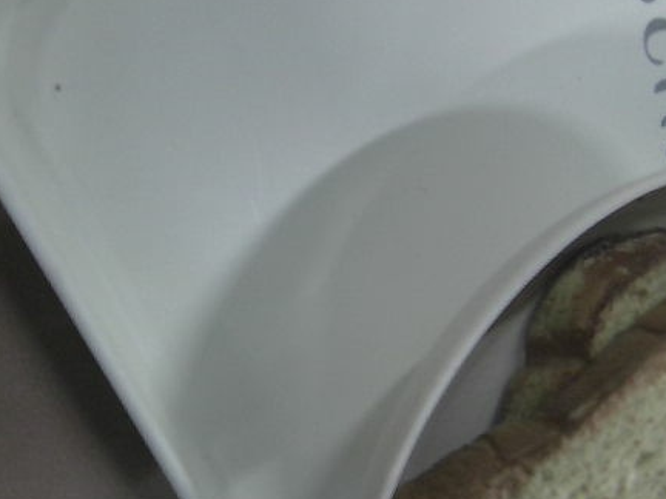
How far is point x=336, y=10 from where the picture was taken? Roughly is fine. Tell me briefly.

The distance between the lens and point x=336, y=10 is 16 centimetres.

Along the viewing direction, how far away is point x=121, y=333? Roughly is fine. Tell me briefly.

Judging by eye, point x=121, y=333 is 14 centimetres from the camera.

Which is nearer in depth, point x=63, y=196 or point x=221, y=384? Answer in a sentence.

Between point x=221, y=384 and point x=63, y=196, the nearer to the camera turns out to be point x=63, y=196.

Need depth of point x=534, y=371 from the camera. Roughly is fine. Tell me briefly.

The range from the camera to point x=534, y=371 is 17 centimetres.

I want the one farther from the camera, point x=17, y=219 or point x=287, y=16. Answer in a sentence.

Measured from the camera, the farther of point x=17, y=219 and point x=287, y=16 is point x=287, y=16.

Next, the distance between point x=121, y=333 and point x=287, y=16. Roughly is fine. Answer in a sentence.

The real-world distance between point x=121, y=333 and point x=287, y=16 is approximately 7 centimetres.

